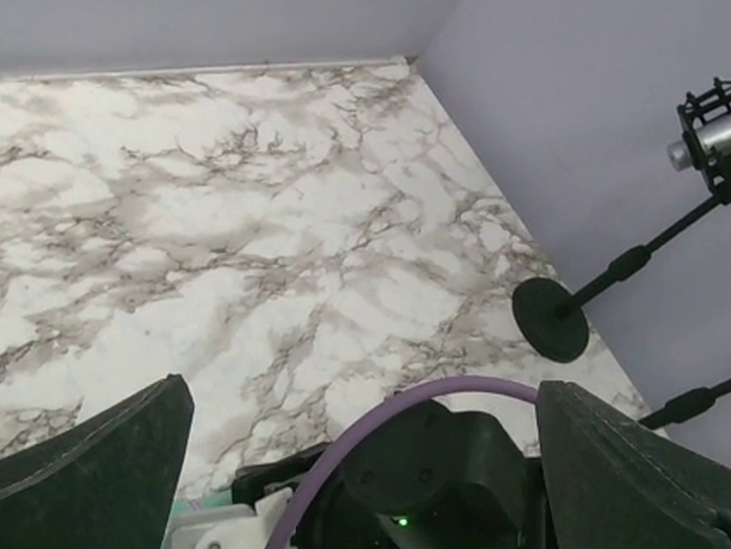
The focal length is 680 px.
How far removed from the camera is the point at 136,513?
0.380ft

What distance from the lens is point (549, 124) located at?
861mm

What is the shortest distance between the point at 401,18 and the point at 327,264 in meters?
0.380

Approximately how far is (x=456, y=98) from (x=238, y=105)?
0.357m

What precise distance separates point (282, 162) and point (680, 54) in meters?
0.450

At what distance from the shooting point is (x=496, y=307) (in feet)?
2.481

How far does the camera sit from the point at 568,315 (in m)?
0.790

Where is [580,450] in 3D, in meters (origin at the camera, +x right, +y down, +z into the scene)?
(0.037, 0.030, 0.114)

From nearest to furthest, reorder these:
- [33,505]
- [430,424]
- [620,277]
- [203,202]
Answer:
[33,505], [430,424], [203,202], [620,277]

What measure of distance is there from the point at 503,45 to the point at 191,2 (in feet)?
1.365

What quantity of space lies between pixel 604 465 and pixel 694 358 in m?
0.793

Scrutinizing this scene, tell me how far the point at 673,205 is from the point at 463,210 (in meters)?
0.245

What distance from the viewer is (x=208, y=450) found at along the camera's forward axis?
0.498 m

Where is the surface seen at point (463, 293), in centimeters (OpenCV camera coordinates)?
(10.8, 2.1, 74.0)

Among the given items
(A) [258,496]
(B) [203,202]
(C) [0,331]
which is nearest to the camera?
(A) [258,496]

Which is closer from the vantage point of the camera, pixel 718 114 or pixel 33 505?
pixel 33 505

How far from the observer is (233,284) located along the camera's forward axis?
0.589 metres

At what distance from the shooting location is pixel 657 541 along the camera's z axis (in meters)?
0.080

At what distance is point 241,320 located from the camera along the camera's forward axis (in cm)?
57.3

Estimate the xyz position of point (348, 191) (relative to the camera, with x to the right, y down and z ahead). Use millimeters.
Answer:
(-18, -88, 731)

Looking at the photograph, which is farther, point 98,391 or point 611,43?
point 611,43

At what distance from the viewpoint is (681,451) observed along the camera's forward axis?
0.319 feet

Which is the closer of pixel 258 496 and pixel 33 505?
pixel 33 505
